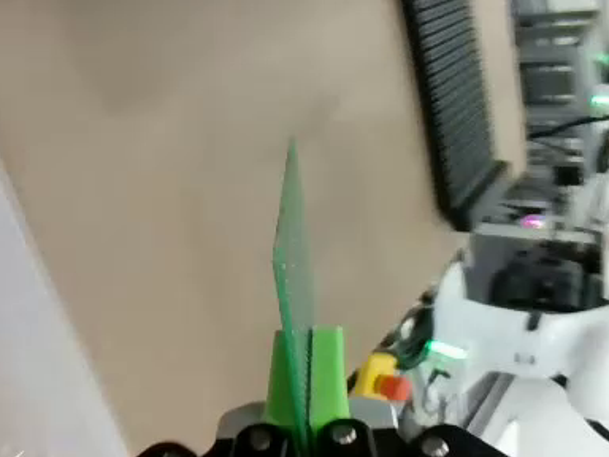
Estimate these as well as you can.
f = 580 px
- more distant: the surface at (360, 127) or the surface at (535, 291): surface at (535, 291)
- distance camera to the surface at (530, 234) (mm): 2742
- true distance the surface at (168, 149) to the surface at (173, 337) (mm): 140
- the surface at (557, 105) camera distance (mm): 2305
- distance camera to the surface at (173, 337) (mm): 421
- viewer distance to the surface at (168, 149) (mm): 401
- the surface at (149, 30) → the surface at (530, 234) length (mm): 2677
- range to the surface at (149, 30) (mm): 376
